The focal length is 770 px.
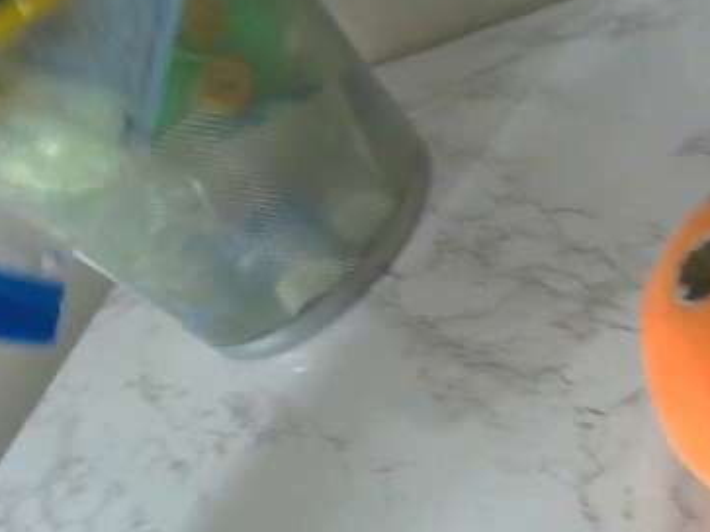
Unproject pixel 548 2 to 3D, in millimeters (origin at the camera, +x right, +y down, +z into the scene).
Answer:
(140, -190, 563)

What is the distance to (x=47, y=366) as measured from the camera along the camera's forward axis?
77.5cm

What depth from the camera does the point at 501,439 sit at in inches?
13.42

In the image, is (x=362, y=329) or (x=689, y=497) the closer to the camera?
(x=689, y=497)

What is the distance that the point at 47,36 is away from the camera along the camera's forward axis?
19.8 centimetres

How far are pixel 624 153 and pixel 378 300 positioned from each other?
6.31 inches

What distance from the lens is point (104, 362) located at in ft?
2.152

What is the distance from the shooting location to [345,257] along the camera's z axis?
1.492ft

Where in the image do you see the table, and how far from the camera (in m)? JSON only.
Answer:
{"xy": [280, 497], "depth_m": 0.408}

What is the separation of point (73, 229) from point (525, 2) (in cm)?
36.5

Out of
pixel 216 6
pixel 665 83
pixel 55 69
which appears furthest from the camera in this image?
pixel 665 83

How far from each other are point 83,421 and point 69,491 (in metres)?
0.071

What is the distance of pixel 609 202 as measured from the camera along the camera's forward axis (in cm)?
39.2

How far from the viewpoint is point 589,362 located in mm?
337

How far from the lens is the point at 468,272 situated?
427mm

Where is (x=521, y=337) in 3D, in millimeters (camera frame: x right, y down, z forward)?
(80, 35, 371)

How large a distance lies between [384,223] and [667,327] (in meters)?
0.260

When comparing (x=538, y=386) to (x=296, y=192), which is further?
(x=296, y=192)
